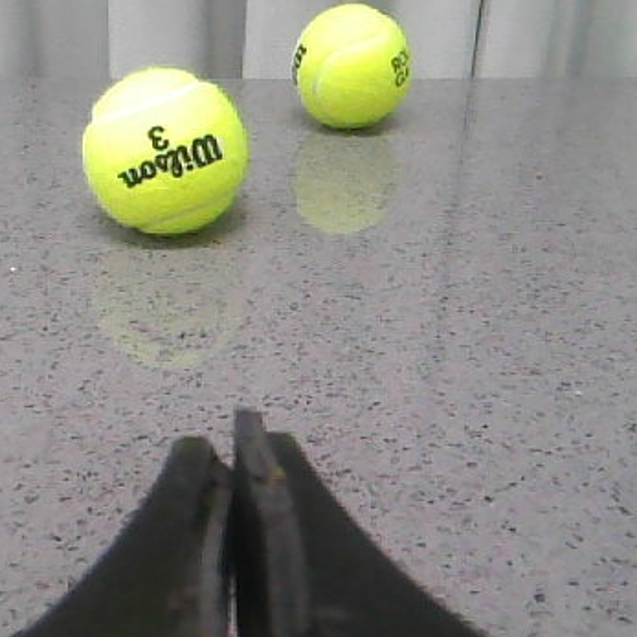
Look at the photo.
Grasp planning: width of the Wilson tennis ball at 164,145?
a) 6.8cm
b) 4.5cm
a
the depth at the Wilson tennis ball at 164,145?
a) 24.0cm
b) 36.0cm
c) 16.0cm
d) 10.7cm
b
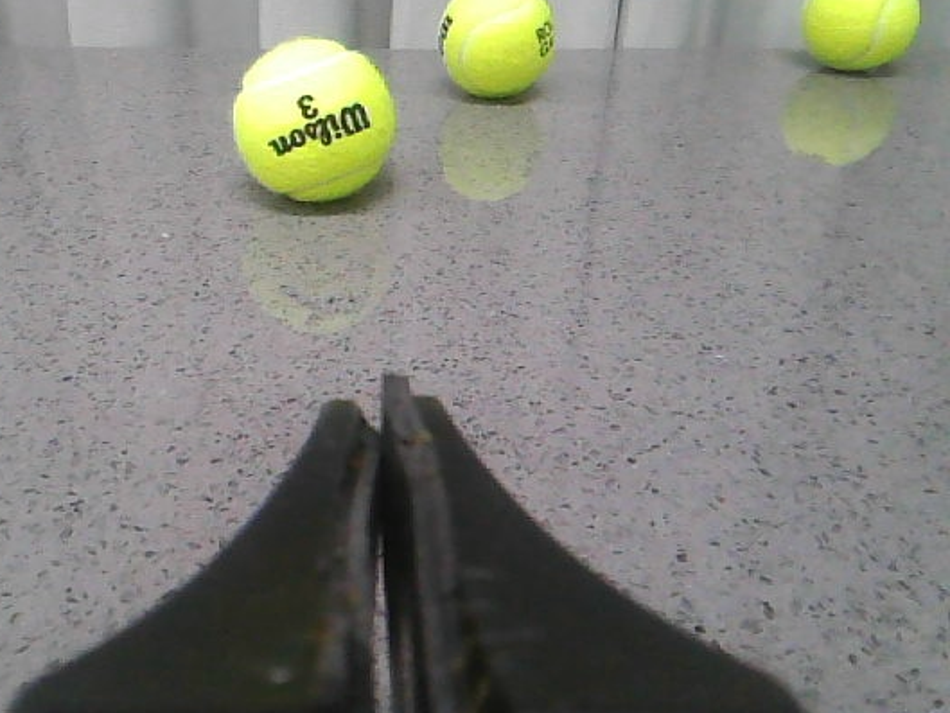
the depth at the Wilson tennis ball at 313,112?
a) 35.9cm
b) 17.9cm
a
